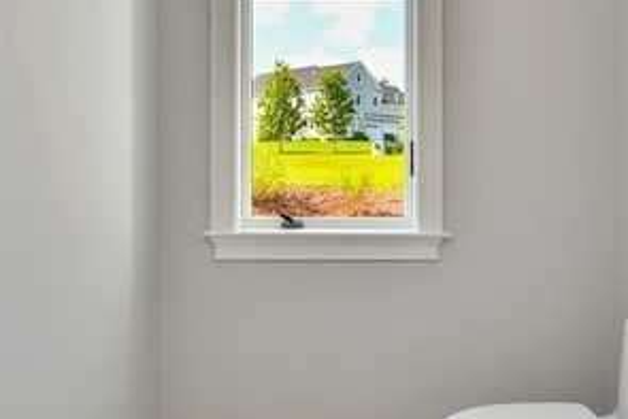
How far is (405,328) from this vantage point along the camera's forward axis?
2.44 metres

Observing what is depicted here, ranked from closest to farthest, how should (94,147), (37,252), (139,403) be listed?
1. (37,252)
2. (94,147)
3. (139,403)

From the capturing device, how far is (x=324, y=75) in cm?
252

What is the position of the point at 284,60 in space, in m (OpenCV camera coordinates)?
(-0.10, -0.53, 2.54)

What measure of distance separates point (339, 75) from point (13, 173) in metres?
1.35

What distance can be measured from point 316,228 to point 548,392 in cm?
99

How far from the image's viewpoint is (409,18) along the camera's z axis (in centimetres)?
246

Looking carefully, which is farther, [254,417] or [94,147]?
[254,417]

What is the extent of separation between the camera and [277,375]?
249 centimetres

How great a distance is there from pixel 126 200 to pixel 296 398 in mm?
909

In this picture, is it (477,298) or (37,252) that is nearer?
(37,252)

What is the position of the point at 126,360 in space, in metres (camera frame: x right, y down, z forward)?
(-0.54, 0.44, 2.13)

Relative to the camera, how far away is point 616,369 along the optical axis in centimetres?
235

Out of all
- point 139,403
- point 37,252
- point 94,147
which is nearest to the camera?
point 37,252

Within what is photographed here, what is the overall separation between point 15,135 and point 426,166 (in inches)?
54.4

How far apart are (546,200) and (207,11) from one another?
1336 mm

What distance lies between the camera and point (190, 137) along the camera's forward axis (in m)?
2.50

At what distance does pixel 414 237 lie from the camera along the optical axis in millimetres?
2400

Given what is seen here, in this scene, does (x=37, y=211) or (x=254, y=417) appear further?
(x=254, y=417)

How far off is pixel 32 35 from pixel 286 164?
3.81 feet

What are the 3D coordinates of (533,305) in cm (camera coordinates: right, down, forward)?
(77, 33, 239)

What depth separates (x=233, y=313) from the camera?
2492 millimetres

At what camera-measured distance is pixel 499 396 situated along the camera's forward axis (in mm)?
2394
